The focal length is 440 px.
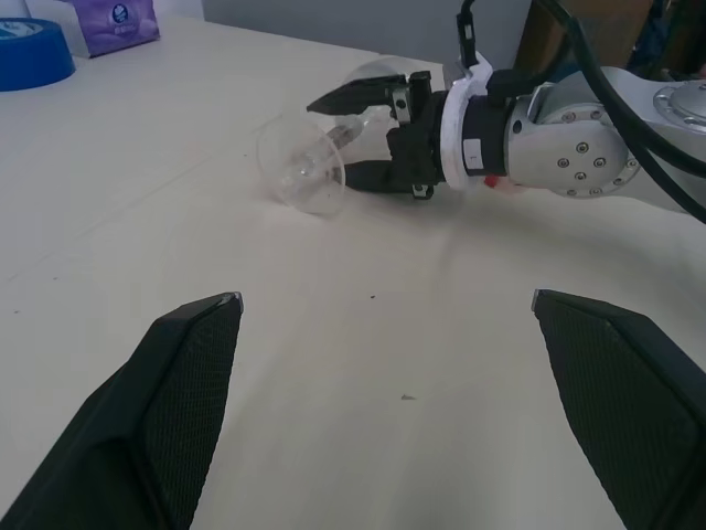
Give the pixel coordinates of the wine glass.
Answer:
(316, 167)

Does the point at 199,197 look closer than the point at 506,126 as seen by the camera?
No

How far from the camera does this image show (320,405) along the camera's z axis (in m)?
0.190

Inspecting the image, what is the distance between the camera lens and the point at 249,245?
10.65 inches

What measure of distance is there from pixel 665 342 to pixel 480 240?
0.216 metres

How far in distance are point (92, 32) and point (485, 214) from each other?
52.4 centimetres

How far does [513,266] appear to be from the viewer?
0.867 ft

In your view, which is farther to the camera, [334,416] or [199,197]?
[199,197]

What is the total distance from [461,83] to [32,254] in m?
0.274

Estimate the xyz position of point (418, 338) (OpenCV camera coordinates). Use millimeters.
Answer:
(33, 36, 222)

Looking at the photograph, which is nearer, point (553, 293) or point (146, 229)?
point (553, 293)

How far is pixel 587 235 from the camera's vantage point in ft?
0.943

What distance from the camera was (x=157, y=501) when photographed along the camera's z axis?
6.2 cm

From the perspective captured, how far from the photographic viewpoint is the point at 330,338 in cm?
21.9

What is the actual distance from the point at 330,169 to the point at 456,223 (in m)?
0.095

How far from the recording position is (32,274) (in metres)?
0.244

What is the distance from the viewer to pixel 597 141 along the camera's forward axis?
8.60 inches

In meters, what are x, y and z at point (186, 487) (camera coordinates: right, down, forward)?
(-0.027, 0.035, 0.069)
